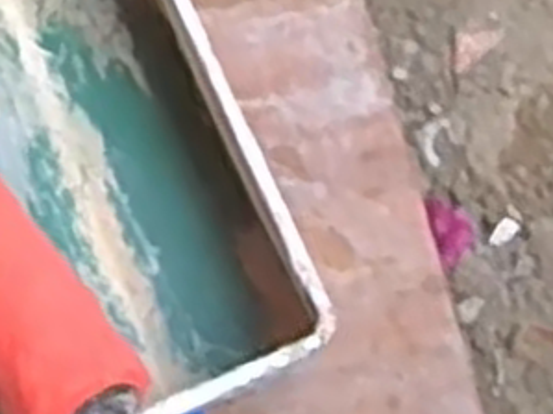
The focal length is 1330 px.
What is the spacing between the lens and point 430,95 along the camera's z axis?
78.3cm

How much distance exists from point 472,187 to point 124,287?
21.9 cm

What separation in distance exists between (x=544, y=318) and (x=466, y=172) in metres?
0.09

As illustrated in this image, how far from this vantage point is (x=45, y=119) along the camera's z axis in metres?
0.68

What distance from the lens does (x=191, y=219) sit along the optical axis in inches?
26.14

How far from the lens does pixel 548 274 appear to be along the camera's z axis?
0.74 m

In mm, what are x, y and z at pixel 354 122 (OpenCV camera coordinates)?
(40, -44, 718)

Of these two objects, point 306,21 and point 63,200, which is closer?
point 63,200

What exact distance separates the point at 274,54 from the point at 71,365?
0.871ft

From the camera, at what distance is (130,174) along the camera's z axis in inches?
26.61

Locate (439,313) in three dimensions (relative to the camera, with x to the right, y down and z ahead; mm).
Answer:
(80, 53, 683)

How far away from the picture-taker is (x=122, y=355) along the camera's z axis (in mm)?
536

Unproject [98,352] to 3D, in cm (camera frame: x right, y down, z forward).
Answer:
(-7.1, 5.8, 53.1)

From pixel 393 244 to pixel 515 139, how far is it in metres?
0.13

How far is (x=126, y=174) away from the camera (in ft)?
2.22

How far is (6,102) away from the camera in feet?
2.23

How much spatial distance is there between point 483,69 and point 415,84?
4.0 cm

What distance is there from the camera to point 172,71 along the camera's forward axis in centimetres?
68.5

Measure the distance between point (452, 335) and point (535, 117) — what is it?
0.17 metres
